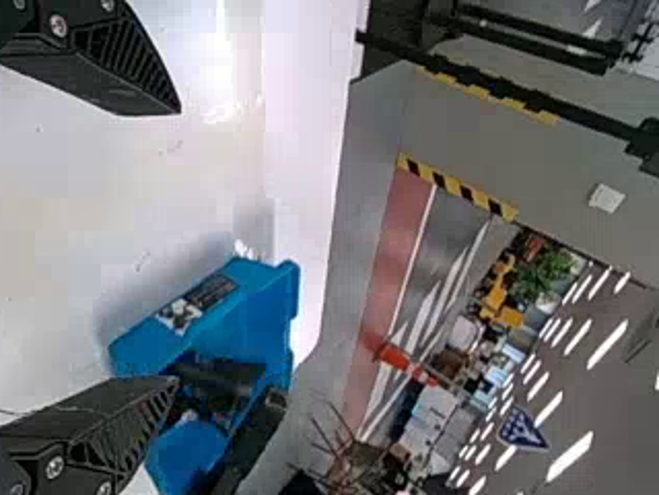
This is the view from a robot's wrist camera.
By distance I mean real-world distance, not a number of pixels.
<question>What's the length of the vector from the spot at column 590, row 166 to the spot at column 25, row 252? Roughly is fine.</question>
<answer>2.4 meters</answer>
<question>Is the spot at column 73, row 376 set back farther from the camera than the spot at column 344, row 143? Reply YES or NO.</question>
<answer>NO</answer>
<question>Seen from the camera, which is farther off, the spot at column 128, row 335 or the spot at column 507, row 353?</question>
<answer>the spot at column 507, row 353</answer>
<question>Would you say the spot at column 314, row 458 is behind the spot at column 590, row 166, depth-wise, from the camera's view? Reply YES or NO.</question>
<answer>YES</answer>
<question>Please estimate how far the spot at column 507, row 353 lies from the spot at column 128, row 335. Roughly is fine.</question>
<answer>10.4 meters</answer>
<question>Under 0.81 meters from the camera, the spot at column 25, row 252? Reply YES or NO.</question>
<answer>YES</answer>
